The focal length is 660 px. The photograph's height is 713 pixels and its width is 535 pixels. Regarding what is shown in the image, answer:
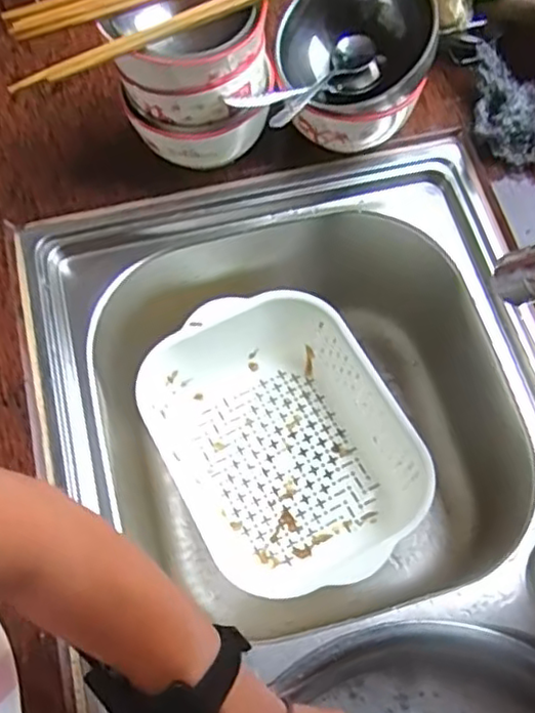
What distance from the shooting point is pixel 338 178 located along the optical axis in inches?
25.39

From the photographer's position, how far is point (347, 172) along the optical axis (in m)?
0.645

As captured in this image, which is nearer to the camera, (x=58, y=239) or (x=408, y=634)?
(x=408, y=634)

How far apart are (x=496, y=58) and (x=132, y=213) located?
368 mm

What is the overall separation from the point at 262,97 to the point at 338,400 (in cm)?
32.4

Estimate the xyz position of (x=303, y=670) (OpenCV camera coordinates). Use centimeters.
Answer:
(2.6, 22.6, 45.8)

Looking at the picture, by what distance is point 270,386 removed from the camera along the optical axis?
2.518 feet

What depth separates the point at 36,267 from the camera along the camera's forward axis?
61.3 centimetres

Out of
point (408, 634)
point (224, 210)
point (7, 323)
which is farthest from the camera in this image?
point (224, 210)

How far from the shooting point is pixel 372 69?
614 millimetres

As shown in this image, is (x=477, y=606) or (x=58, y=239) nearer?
(x=477, y=606)

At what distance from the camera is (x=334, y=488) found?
70.8cm

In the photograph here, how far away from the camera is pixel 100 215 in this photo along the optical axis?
0.627m

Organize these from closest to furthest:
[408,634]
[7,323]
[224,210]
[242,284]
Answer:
[408,634] < [7,323] < [224,210] < [242,284]

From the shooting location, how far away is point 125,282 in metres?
0.648

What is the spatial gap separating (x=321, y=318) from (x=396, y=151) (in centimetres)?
17.9

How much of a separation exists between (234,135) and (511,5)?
290mm

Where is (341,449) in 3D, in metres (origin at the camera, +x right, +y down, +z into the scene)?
(0.083, 0.103, 0.727)

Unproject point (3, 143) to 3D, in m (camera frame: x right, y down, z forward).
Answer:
(-0.247, -0.198, 0.667)

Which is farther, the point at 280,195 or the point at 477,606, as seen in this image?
the point at 280,195

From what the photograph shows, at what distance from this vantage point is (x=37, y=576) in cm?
30.1

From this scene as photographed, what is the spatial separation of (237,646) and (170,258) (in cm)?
37.3

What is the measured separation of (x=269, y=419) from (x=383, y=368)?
0.149 meters
